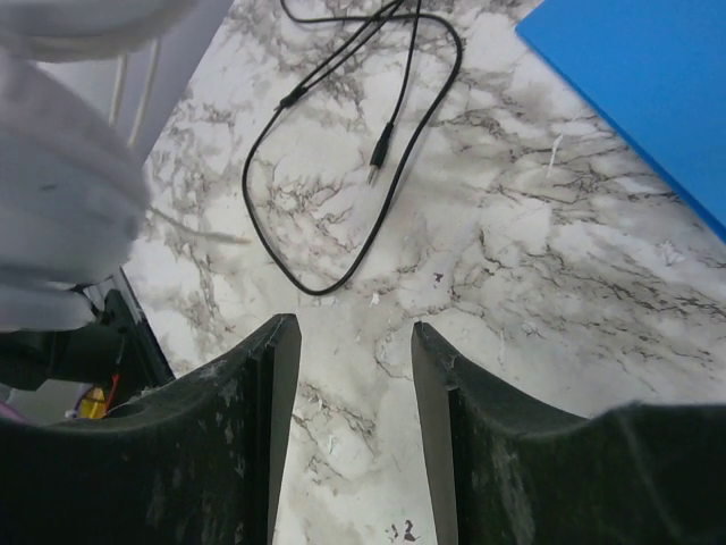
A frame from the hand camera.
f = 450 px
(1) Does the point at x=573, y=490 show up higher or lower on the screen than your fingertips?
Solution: Lower.
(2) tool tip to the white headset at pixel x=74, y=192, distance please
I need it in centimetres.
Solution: 9.4cm.
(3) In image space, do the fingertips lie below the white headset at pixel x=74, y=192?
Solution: Yes.
